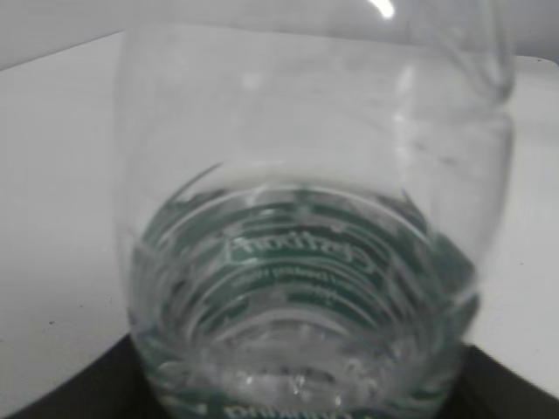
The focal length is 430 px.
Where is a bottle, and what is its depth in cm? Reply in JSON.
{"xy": [315, 147], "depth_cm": 32.8}
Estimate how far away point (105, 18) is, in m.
0.574
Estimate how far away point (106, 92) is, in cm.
40.1
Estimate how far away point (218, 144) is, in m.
0.325
